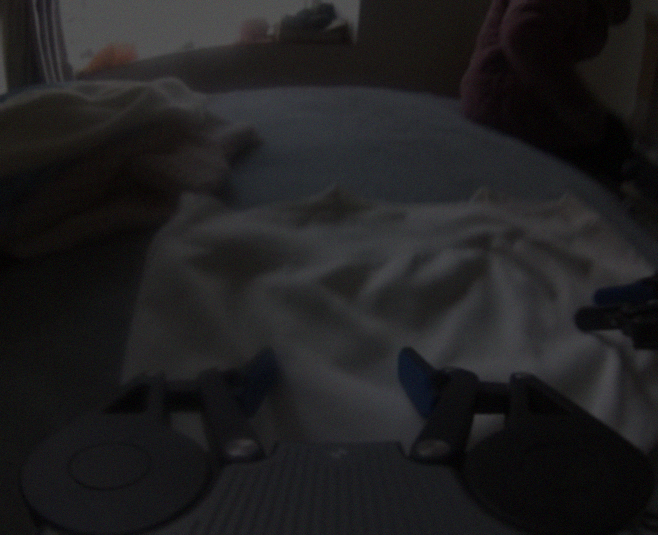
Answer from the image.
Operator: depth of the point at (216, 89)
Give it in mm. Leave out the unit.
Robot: 1273
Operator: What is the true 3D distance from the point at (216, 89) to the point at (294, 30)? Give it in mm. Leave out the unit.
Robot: 524
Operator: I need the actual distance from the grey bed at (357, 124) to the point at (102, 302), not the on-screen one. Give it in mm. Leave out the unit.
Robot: 479
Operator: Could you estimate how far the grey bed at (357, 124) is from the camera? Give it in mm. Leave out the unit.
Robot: 521
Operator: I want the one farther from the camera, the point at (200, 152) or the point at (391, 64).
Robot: point at (391, 64)
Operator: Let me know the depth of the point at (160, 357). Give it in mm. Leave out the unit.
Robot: 140
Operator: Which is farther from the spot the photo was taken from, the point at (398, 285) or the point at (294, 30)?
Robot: point at (294, 30)
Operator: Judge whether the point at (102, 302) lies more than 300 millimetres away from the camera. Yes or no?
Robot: No
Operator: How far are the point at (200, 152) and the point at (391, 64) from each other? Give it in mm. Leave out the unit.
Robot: 1498
